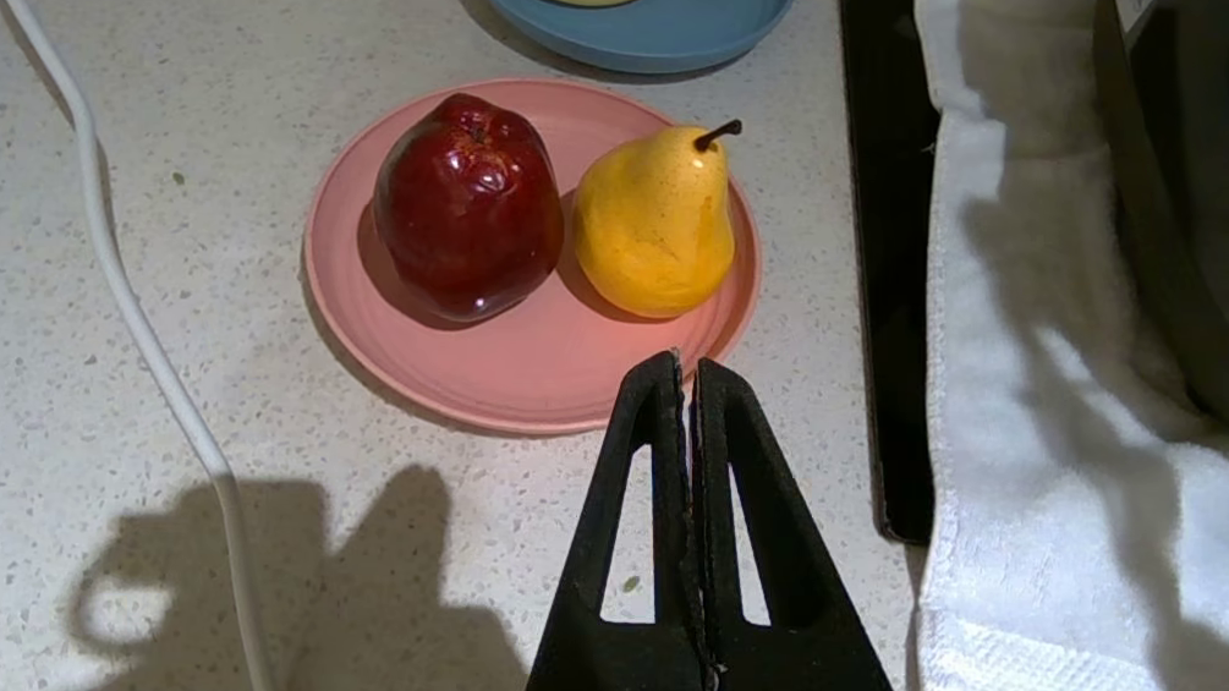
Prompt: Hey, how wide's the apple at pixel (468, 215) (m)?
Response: Somewhere near 0.075 metres.

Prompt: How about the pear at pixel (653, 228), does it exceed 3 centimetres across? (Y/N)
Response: Y

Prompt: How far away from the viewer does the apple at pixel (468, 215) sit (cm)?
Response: The camera is 29.4 centimetres from the apple at pixel (468, 215).

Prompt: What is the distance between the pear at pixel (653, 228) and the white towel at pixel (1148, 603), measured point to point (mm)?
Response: Just about 260 millimetres.

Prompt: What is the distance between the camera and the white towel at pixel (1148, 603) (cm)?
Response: About 33.3 centimetres.

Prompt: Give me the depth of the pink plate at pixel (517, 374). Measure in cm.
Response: Roughly 35.0 centimetres.

